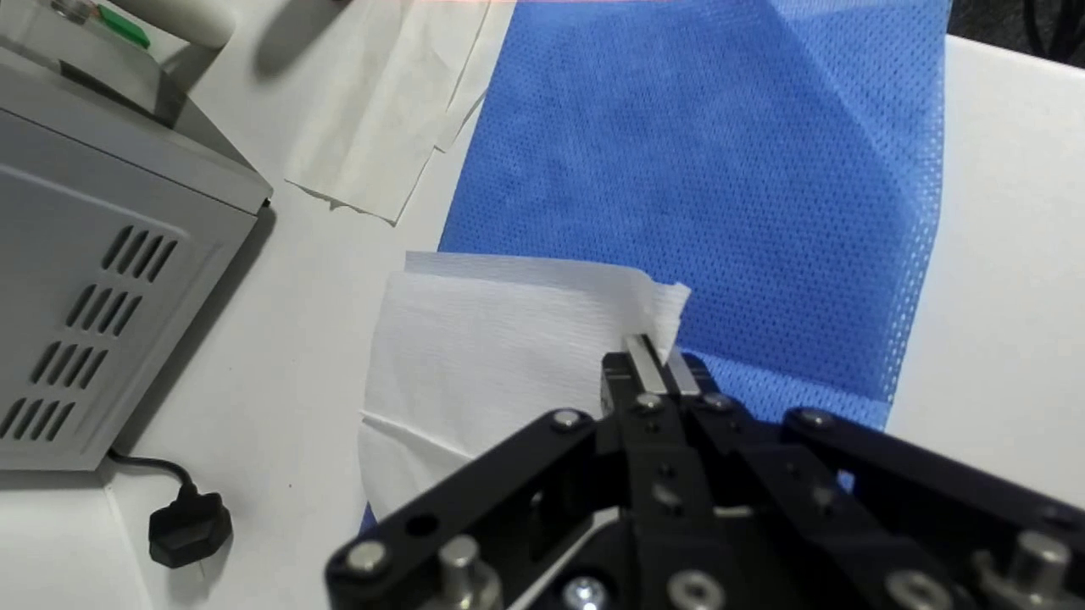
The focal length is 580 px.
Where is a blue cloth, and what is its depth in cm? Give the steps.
Location: (678, 153)
Endpoints: (457, 183), (938, 215)
Apparent size = √((938 - 457)² + (215 - 183)²) = 482 px
Actual size ≈ 25.6 cm
Depth = focal length · actual size / apparent size = 580 · 25.6 / 482 = 30.8 cm
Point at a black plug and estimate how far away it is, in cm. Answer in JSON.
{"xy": [191, 526], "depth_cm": 39.1}
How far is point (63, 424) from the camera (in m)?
0.454
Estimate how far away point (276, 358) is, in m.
0.440
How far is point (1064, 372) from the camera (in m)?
0.206
